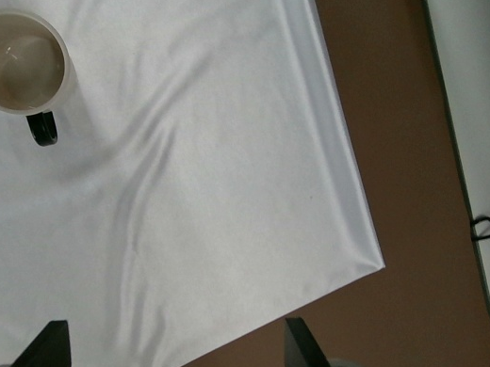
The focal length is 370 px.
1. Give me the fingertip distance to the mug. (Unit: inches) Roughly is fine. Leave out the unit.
14
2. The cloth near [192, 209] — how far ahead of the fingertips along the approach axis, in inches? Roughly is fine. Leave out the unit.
12
